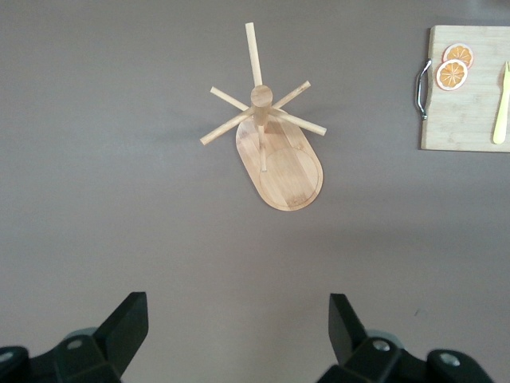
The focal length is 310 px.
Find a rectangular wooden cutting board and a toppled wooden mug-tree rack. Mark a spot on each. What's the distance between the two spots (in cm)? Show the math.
Rectangular wooden cutting board: at (459, 124), depth ≈ 61.1 cm
Toppled wooden mug-tree rack: at (280, 161), depth ≈ 62.4 cm
Gap across the image ≈ 36.3 cm
Depth gap = 62.4 − 61.1 = 1.3 cm
Distance = √(gap across the image² + depth gap²) = √(36.3² + 1.3²) = 36.3 cm
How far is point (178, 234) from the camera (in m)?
0.649
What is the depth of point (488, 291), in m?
0.662
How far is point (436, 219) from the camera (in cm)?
64.7
